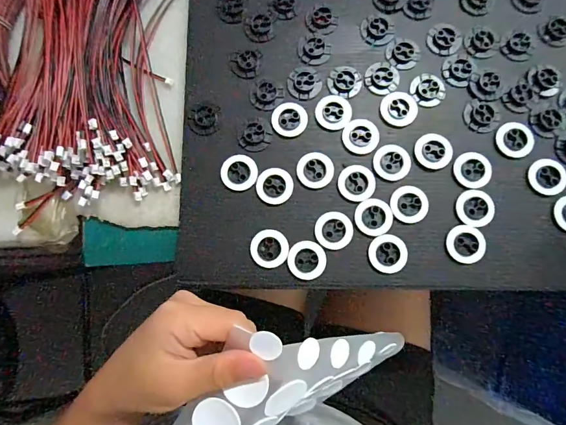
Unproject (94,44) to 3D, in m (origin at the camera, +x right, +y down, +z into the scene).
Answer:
(-0.149, -0.132, 0.277)

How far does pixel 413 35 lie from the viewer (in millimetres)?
307

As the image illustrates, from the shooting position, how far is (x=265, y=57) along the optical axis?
11.82 inches

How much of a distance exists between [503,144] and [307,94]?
0.157 meters

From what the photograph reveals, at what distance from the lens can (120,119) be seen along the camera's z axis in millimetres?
277

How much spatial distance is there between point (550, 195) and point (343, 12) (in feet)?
0.716

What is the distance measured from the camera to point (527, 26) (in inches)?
12.19

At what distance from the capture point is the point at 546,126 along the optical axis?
0.298 meters

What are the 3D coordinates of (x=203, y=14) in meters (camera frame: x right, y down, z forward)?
(-0.069, -0.169, 0.306)

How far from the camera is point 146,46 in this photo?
0.982 ft

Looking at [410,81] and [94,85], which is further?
[410,81]

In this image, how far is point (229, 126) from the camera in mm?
291

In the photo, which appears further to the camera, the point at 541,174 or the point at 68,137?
the point at 541,174

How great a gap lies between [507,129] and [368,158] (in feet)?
0.362

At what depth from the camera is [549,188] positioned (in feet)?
0.945

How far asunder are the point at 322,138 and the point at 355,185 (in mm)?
45

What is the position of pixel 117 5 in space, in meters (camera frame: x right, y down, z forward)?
(-0.135, -0.168, 0.286)

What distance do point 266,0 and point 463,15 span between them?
0.164 meters

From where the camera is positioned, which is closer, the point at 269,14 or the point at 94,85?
the point at 94,85

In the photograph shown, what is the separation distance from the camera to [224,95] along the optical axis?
0.294 meters

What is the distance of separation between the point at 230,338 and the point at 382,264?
0.428 ft
